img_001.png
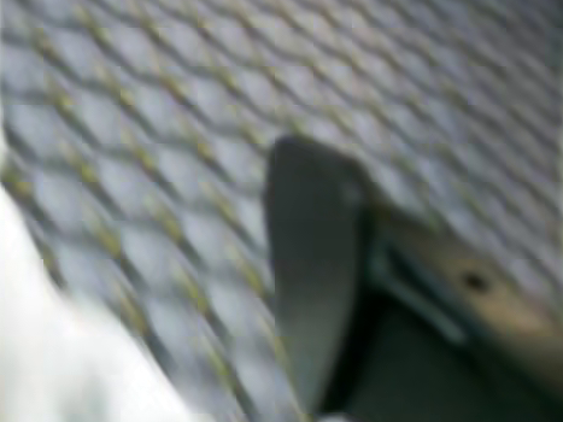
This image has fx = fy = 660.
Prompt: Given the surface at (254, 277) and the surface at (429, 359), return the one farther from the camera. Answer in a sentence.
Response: The surface at (254, 277) is the more distant one.

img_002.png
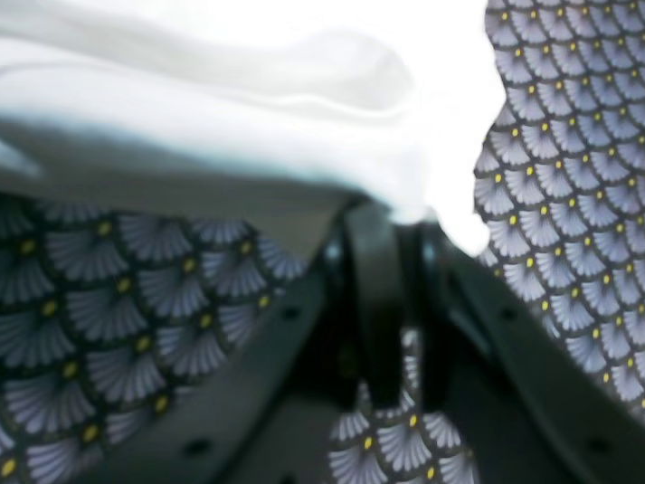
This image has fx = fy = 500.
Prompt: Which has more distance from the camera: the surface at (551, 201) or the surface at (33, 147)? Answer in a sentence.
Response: The surface at (551, 201), it's more distant.

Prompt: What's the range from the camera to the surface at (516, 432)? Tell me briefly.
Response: Estimated at 6.4 cm.

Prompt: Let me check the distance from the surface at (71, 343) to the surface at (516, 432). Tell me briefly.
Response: About 20.9 cm, straight-line.

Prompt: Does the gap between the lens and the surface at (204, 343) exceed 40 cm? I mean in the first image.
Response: no

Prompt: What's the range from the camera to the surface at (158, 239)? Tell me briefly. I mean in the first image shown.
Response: About 25.2 cm from the camera.

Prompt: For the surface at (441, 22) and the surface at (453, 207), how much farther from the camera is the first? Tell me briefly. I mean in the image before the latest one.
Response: Looks like 5.5 cm.

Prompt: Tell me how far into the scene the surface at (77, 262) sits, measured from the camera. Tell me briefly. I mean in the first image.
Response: Close to 23.0 cm.

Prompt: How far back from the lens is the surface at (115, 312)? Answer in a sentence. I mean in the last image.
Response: The camera is 23.3 cm from the surface at (115, 312).

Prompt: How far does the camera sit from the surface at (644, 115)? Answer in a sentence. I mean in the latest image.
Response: I'd estimate 35.8 cm.

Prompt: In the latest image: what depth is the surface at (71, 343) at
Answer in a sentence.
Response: The surface at (71, 343) sits about 22.6 cm away.

